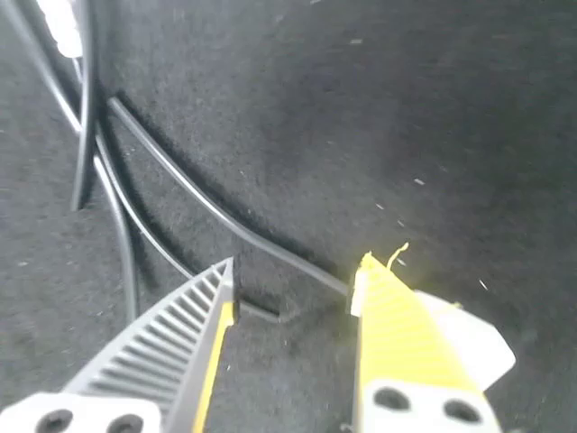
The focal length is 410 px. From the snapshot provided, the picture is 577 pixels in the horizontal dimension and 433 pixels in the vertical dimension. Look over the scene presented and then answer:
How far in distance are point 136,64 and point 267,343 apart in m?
0.12

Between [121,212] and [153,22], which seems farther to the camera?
[121,212]

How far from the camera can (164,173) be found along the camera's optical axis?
5.77 inches

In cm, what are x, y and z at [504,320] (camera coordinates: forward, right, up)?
(18.0, 9.9, -4.8)

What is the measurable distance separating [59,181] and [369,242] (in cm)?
11.7

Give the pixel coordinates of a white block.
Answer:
(472, 338)

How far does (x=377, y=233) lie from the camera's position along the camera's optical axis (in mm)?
160

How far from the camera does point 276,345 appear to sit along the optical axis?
183mm

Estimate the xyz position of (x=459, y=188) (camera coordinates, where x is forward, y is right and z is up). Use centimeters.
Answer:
(15.2, 6.7, 0.8)

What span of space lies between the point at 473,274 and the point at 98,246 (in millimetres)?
151

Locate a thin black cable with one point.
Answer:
(200,198)

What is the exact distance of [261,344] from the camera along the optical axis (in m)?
0.18

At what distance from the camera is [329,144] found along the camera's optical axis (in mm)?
144

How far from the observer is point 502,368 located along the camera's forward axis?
18.7cm

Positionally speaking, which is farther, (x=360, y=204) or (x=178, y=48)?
(x=360, y=204)

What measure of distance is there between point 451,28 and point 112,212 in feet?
0.43

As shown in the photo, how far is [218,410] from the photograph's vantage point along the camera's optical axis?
200 mm

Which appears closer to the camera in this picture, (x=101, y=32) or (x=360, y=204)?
(x=101, y=32)

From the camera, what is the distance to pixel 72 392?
0.254 ft
